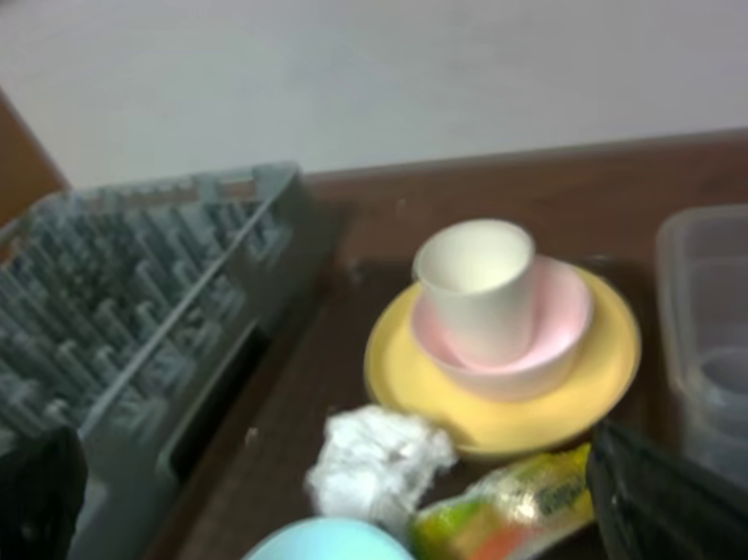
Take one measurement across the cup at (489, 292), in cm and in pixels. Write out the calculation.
Real size ≈ 6.6 cm
Endpoints: (428, 294), (533, 291)
Size in the image = √((533 − 428)² + (294 − 291)²) = 105 px
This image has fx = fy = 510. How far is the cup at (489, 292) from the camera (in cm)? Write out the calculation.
Distance = focal length × real size ÷ size in the image = 510 × 6.6 ÷ 105 = 32.1 cm
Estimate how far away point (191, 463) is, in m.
0.399
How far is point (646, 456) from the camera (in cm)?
7.9
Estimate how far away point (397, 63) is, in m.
0.581
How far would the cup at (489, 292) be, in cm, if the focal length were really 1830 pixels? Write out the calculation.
Distance = focal length × real size ÷ size in the image = 1830 × 6.6 ÷ 105 = 115.0 cm
